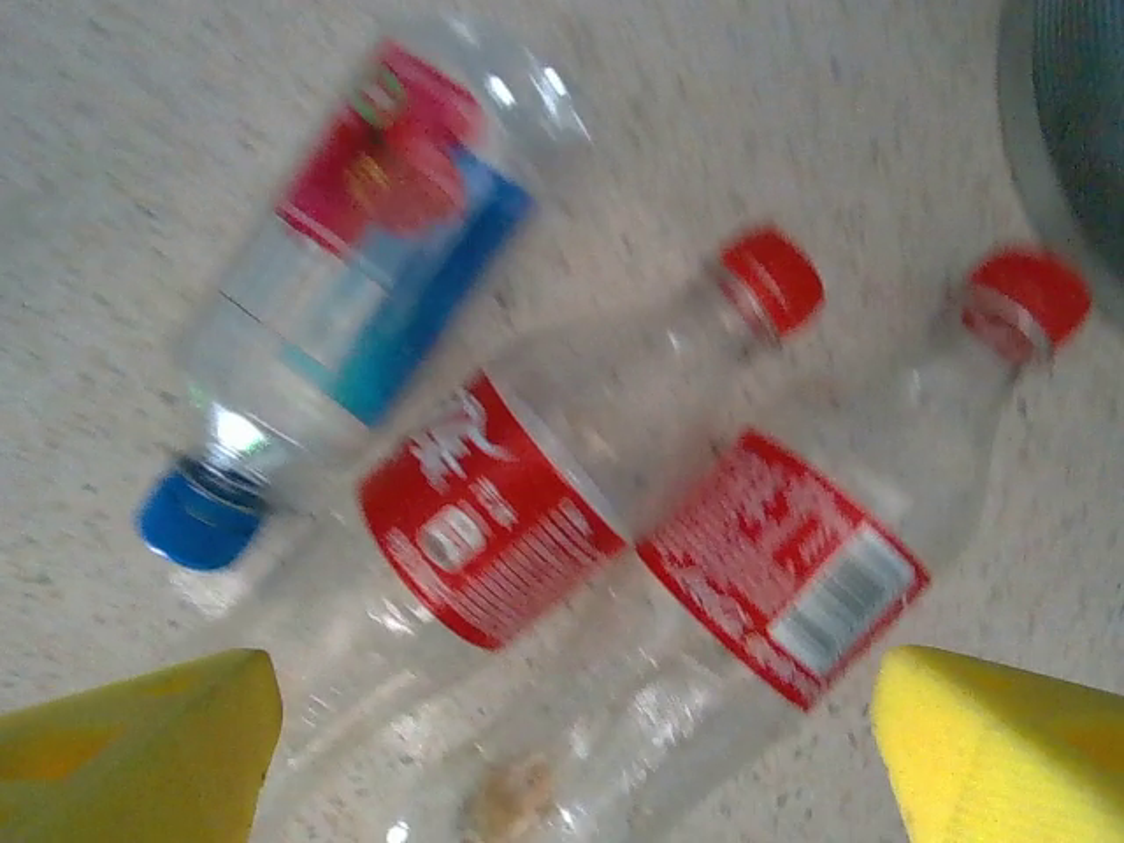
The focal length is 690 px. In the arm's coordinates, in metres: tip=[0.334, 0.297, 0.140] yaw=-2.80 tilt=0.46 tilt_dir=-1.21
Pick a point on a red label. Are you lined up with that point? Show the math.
Red label: at (478, 522)
Going straight down, the gripper lands at: (577, 571)
Error right in the picture ≈ -0.023 m
Error up in the picture ≈ 0.013 m
Picture right, in the arm's axes = (cos(yaw), sin(yaw)) = (cos(-2.80), sin(-2.80)) = (-0.942, -0.335)
Picture up, in the arm's axes = (-sin(yaw), cos(yaw)) = (0.335, -0.942)
Move = error right × picture right + error up × picture up = -0.023 × (-0.942, -0.335) + 0.013 × (0.335, -0.942) = (0.026, -0.005) m
Target = tip + move = (0.334, 0.297) + (0.026, -0.005) = (0.360, 0.292) m
Distance to move = √(0.026² + (-0.005)²) = 0.026 m
Lined up (within 0.02 m)? 0.026 ≥ 0.02, so no
